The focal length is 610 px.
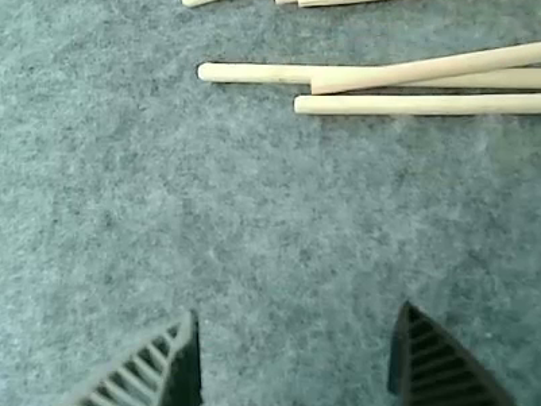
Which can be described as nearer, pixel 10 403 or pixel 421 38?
pixel 10 403

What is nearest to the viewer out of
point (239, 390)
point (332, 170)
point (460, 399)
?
point (460, 399)

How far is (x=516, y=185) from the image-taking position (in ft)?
0.549

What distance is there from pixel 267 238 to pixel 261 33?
0.073m

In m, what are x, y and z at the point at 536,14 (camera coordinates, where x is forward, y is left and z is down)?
(0.188, -0.080, -0.057)

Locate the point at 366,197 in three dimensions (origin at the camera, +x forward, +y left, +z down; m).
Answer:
(0.174, -0.027, -0.002)

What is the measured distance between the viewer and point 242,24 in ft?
0.682

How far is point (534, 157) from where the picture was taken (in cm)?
16.9

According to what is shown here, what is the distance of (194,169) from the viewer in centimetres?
18.9

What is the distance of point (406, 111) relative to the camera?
0.180 m

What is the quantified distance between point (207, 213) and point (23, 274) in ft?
0.196

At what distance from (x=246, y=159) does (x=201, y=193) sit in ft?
0.056

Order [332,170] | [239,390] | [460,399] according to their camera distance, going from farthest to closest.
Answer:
[332,170], [239,390], [460,399]

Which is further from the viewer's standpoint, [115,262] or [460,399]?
[115,262]

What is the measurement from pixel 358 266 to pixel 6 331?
0.346 ft

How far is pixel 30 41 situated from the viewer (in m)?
0.225

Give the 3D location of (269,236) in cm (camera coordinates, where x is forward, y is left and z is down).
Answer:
(17.5, 0.0, 1.0)

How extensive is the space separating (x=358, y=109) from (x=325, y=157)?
0.017 m

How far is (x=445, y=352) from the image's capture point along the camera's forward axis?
0.357 feet

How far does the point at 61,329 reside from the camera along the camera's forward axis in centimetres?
17.6

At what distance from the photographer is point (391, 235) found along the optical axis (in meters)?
0.168

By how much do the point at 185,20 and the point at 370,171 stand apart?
0.288 ft

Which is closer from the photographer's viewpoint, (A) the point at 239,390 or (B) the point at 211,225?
(A) the point at 239,390
